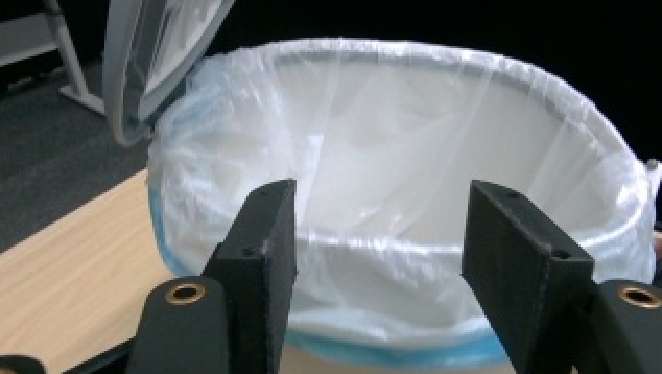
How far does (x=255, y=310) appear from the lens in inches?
2.97

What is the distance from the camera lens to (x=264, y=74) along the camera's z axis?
27.0cm

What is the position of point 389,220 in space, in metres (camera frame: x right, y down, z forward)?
(0.046, 0.026, 0.354)

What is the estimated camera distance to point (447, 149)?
316mm

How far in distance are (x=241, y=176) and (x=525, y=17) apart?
73.9 cm

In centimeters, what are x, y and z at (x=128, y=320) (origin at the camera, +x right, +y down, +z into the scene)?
(-17.9, 11.8, 40.5)

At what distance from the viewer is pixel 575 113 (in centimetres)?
23.7

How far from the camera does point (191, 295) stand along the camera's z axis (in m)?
0.07

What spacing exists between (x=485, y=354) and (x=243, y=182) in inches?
5.01

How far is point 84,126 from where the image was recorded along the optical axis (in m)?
1.87

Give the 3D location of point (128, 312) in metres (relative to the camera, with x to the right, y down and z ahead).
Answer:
(-0.182, 0.113, 0.412)

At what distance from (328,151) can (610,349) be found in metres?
0.27

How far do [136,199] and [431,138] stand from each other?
0.37 metres

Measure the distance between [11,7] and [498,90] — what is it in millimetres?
2167

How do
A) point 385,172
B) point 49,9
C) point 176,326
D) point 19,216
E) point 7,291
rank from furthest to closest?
point 49,9
point 19,216
point 7,291
point 385,172
point 176,326

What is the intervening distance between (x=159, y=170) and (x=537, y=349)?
0.15m

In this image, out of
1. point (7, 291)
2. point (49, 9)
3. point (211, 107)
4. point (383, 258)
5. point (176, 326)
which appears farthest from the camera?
point (49, 9)

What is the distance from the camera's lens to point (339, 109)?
31.3cm

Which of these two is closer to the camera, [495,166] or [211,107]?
[211,107]

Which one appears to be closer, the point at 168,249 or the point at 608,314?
the point at 608,314

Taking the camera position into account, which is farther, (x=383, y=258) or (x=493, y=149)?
(x=493, y=149)

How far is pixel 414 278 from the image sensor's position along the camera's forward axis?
0.15 metres

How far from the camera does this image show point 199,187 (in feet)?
0.56
